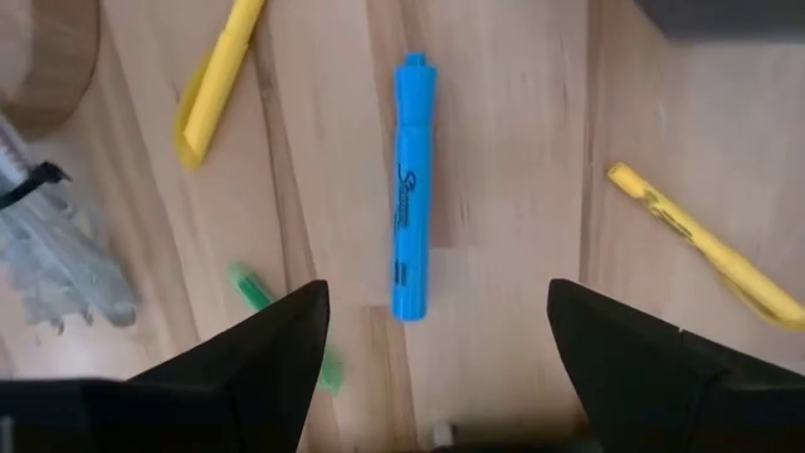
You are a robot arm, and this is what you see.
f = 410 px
Tell me whether the yellow marker at (205, 96) is above or below the gripper axis in the wrist view, and how far. (Unit: centimetres)
=> up: 5.0
Within 3 cm, is the end effector aimed at the blue marker at (415, 87)? Return a boolean.
=> False
Along the gripper's pointing direction, how far is the fingertip plane from the blue marker at (415, 87) in centimetres?
=> 8.5
How far sideways must you move the gripper to be aligned with the yellow marker at (205, 96) in centimetres?
=> left: 9.9
how far till the fingertips are even with the yellow marker at (205, 96)
(Unit: centimetres)
=> 9.2
